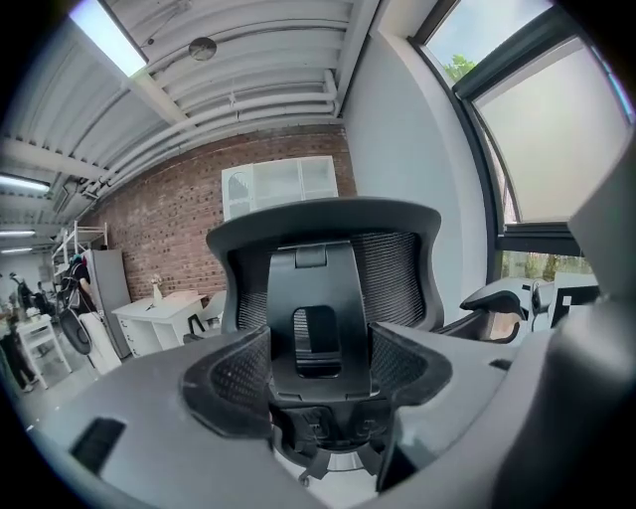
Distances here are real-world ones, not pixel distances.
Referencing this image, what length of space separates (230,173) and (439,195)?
1543 mm

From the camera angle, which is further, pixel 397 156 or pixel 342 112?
pixel 342 112

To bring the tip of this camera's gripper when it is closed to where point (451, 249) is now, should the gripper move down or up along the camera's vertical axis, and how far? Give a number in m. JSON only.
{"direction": "up", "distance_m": 0.067}

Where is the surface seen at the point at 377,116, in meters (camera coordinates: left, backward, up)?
(-0.437, -0.884, 1.042)

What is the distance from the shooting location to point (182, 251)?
1.422 m

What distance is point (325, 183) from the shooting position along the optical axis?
50.75 inches

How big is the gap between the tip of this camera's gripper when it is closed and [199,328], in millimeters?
1797

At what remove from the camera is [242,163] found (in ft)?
4.739

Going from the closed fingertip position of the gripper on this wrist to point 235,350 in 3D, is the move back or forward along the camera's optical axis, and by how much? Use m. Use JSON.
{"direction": "back", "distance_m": 0.051}

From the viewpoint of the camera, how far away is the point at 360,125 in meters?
1.174

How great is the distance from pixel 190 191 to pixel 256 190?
1022 millimetres

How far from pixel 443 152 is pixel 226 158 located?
1.992 meters

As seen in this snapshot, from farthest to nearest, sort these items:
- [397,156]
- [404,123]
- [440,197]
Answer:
[397,156] → [404,123] → [440,197]

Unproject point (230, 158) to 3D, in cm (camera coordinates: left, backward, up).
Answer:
(103.8, -142.1, 108.0)

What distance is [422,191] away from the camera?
687 millimetres

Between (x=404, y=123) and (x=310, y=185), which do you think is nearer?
(x=404, y=123)

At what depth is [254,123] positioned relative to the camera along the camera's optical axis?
1.270 m

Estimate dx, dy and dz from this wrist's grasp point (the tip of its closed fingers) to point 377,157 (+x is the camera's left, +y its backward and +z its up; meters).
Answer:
(-0.453, -0.952, 0.820)

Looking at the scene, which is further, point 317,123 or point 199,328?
point 317,123

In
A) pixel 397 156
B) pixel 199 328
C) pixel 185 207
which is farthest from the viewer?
pixel 185 207

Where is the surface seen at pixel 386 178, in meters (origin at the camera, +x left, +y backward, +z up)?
(-0.492, -1.010, 0.552)

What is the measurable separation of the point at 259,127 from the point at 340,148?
3.222 ft

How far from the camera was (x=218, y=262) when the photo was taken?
1.486 meters

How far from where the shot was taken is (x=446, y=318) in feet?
1.972

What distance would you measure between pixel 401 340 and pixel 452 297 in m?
0.802

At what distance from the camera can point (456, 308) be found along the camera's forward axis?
1.776 feet

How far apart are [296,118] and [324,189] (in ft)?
3.149
